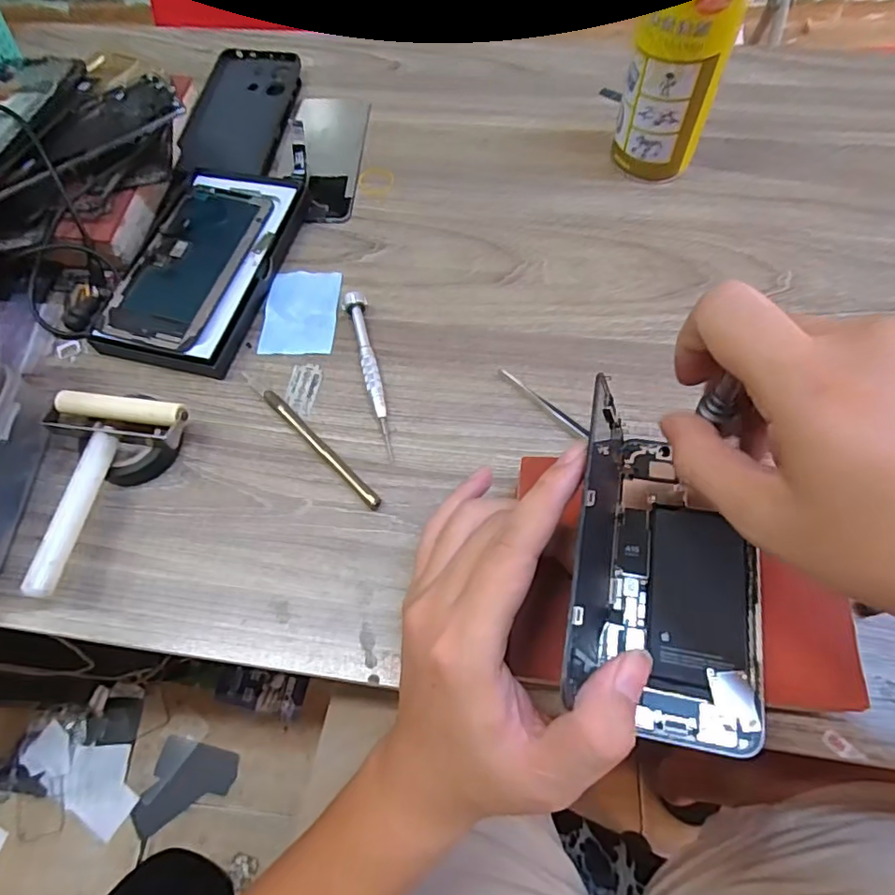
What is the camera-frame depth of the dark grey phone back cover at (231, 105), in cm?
51.0
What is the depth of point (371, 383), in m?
0.374
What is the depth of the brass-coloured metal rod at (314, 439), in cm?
36.8
